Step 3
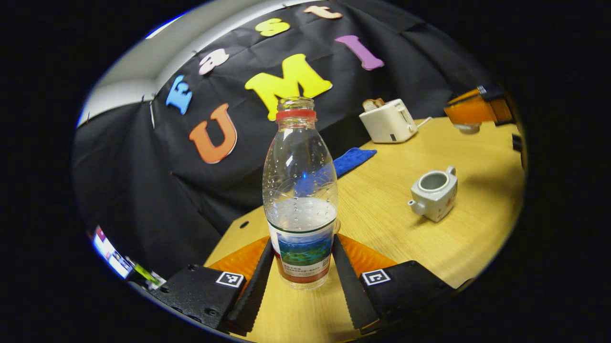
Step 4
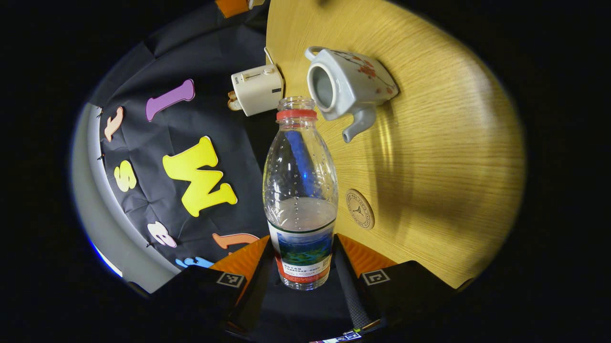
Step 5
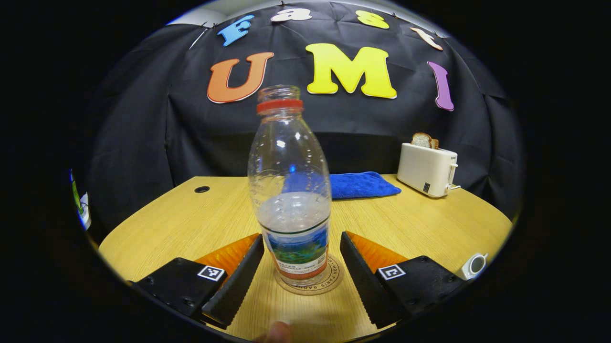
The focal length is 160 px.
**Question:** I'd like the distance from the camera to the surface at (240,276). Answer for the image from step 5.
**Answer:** It's 75 millimetres away.

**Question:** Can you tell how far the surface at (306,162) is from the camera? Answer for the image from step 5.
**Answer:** About 91 millimetres from the camera.

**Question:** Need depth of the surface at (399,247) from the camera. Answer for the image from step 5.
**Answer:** 180 millimetres from the camera.

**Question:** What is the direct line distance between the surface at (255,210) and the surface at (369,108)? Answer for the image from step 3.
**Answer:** Around 685 millimetres.

